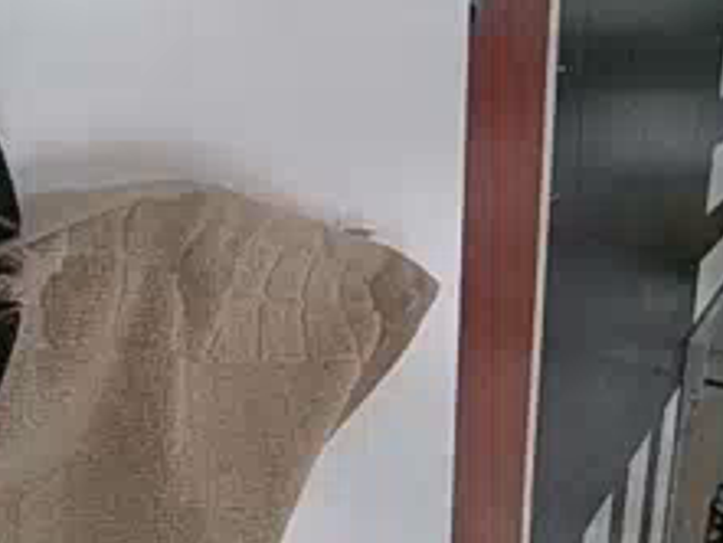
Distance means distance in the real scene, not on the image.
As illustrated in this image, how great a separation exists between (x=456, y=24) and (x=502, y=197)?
7.367 feet

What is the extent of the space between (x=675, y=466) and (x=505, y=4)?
5.318 m

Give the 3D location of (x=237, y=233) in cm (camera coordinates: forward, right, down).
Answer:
(29.0, -5.2, -1.6)

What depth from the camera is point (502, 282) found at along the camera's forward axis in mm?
2756

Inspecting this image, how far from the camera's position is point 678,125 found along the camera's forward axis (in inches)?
196.07

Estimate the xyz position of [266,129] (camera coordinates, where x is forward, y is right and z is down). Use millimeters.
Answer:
(316, -44, -64)

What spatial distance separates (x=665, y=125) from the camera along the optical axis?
468.7 cm

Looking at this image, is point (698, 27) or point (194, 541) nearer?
point (194, 541)

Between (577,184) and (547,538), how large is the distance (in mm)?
1803

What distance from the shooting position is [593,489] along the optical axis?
4469 mm

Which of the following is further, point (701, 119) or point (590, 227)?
point (701, 119)

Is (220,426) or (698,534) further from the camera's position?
(698,534)

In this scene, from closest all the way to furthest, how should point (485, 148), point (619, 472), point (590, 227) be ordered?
point (485, 148) < point (590, 227) < point (619, 472)

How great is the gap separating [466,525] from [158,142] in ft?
9.152

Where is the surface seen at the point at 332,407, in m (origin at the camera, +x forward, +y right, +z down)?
(0.343, -0.015, 0.065)

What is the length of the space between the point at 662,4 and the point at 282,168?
446.5 cm

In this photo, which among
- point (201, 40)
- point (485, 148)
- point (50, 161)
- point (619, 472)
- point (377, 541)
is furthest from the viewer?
point (619, 472)

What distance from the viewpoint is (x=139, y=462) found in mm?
263

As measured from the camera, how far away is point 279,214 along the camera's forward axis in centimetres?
31.3

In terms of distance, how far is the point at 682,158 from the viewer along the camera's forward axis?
204.31 inches

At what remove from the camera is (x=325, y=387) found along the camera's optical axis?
13.27 inches

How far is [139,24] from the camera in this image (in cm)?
24.9

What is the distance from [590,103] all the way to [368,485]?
3.211 metres
